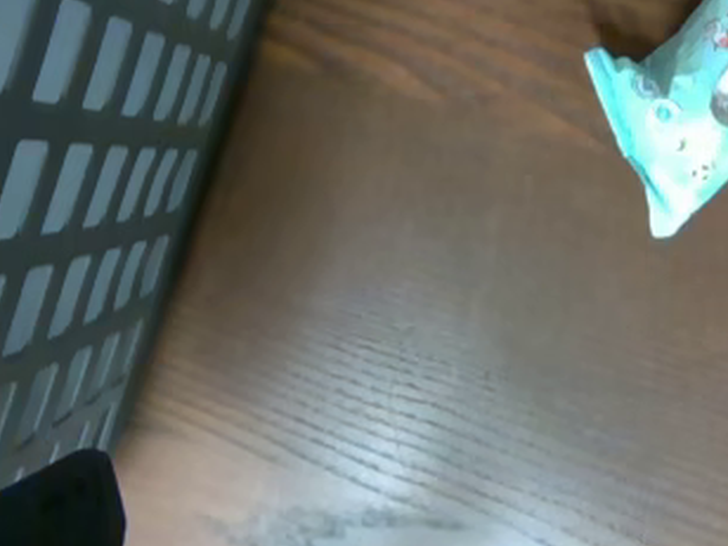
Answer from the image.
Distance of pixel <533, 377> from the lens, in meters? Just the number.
0.342
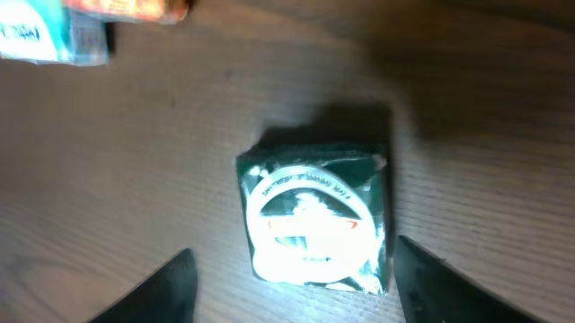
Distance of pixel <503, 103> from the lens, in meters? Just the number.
0.109
